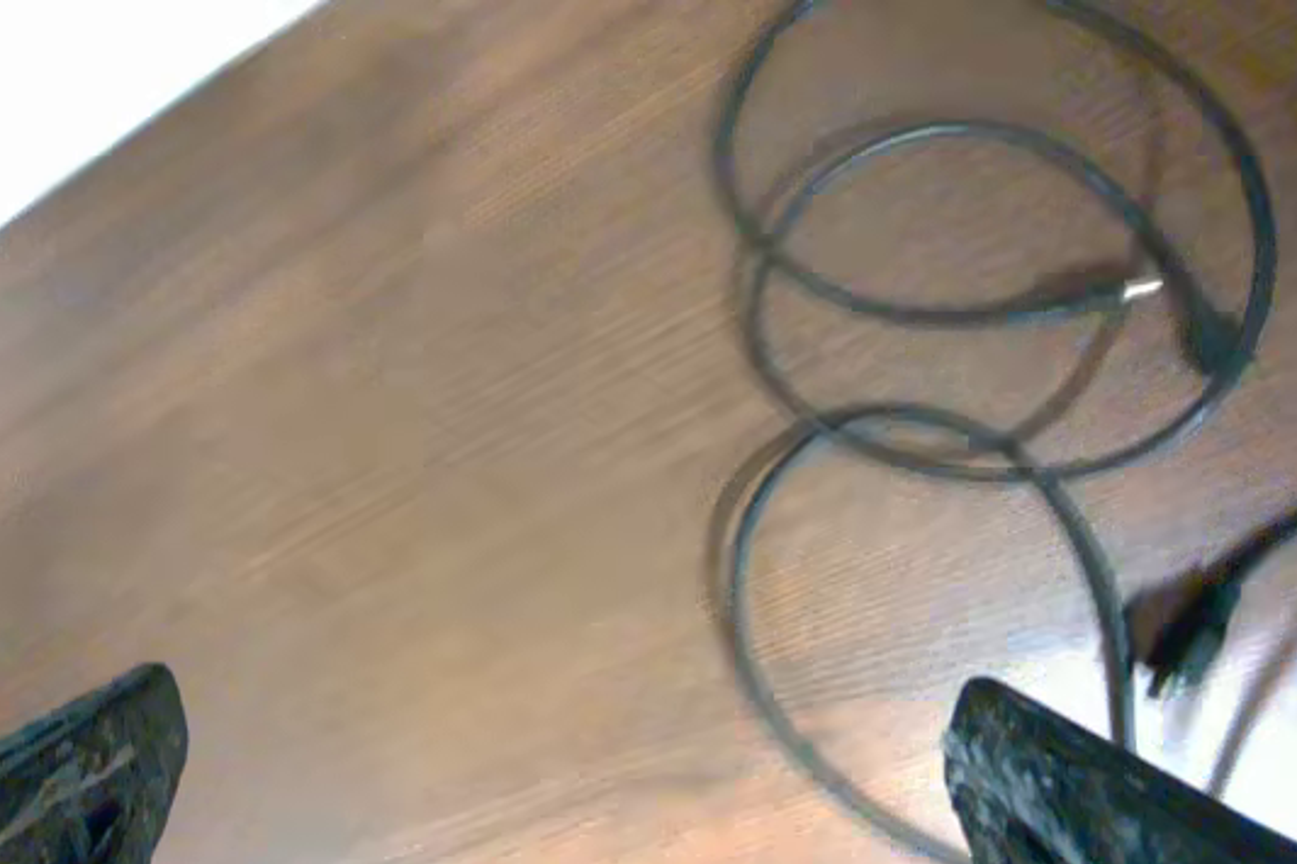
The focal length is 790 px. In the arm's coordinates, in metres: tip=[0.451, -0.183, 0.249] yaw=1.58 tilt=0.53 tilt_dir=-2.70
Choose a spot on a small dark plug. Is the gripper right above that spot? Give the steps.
Small dark plug: at (1188, 631)
Going straight down, the gripper lands at: (719, 542)
Error right in the image ≈ 0.178 m
Error up in the image ≈ -0.031 m
Image right, in the arm's axes = (cos(yaw), sin(yaw)) = (cos(1.58), sin(1.58)) = (-0.009, 1.000)
Image up, in the arm's axes = (-sin(yaw), cos(yaw)) = (-1.000, -0.009)
Move = error right * image right + error up * image up = 0.178 * (-0.009, 1.000) + (-0.031) * (-1.000, -0.009) = (0.029, 0.178) m
New position = tip + move = (0.451, -0.183) + (0.029, 0.178) = (0.480, -0.005) m
Distance to move = sqrt(0.029^2 + 0.178^2) = 0.180 m
Lined up (within 0.02 m)? 0.180 >= 0.02, so no
